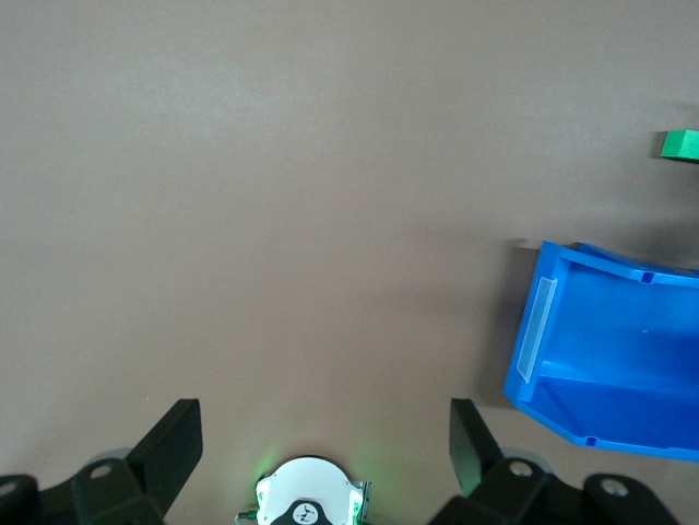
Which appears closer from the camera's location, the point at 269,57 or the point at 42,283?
the point at 269,57

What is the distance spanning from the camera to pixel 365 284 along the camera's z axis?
65.7cm

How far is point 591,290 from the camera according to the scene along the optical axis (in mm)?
651

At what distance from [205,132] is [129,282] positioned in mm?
269

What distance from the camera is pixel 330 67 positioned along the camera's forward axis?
577 mm

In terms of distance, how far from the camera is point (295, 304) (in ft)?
2.196

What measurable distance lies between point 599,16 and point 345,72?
0.339 metres

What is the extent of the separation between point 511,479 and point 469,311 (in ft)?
1.902

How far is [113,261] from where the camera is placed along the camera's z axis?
0.662 m

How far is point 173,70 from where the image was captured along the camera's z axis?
58.5 centimetres

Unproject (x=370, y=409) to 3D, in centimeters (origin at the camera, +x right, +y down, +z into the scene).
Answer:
(3.1, 24.0, 71.4)

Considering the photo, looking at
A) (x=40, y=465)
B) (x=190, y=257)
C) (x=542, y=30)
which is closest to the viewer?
(x=542, y=30)

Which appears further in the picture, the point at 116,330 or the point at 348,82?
the point at 116,330

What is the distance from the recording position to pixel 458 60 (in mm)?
569

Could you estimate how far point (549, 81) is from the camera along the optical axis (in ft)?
1.877

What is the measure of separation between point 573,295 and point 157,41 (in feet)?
2.334

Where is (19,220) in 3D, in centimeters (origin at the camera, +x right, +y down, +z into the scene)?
(-51.6, -7.2, 64.9)
